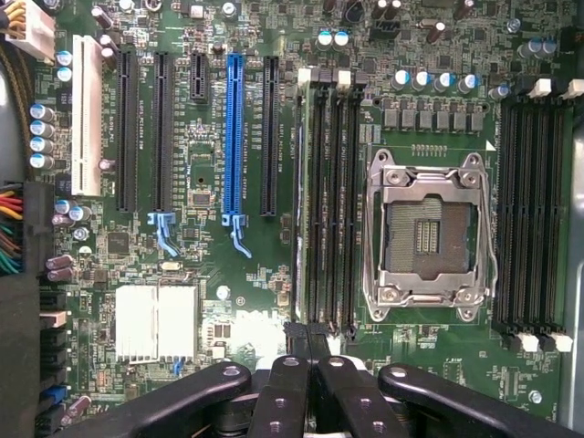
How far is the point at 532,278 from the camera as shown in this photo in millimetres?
217

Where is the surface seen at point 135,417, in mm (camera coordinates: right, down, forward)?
(-34, 43, 78)

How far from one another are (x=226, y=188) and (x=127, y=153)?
0.060 m

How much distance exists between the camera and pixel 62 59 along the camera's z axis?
197 millimetres

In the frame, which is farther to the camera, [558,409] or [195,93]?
[558,409]

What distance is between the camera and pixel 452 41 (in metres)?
0.215

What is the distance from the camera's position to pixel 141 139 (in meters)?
0.208

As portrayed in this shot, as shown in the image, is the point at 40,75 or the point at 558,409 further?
the point at 558,409

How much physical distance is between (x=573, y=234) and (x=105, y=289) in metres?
0.286

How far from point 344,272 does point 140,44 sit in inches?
7.04

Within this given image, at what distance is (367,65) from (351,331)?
15.7 cm

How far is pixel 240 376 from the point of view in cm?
9.7

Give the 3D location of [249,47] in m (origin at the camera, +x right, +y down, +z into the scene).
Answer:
(-0.024, -0.103, 0.209)

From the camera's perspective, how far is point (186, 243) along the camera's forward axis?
212 millimetres

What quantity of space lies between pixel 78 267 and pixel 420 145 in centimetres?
21.6

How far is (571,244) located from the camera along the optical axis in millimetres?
221

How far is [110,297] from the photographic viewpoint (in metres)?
0.211

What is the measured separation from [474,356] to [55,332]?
9.92 inches

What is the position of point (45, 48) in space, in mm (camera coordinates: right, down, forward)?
(-136, -96, 196)

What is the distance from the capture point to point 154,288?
8.08 inches
